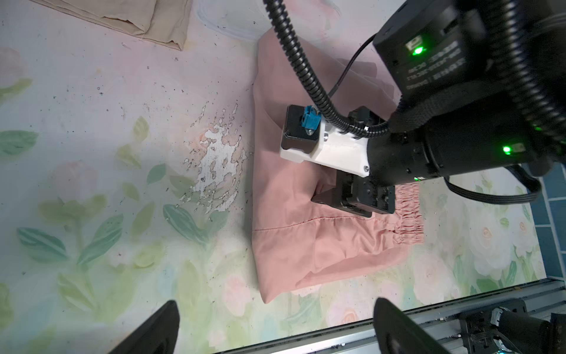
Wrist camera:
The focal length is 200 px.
Q: Work out how far the point at (x=382, y=241) is from the camera's viewpoint. Measure in cm.
A: 30.2cm
Q: If you measured straight from the point at (x=512, y=78) to the point at (x=356, y=333) with a ruler, what would you get (cm)?
A: 31.7cm
Q: Am I right that the point at (x=103, y=81) is closer to the camera than the point at (x=356, y=333), or not?
A: yes
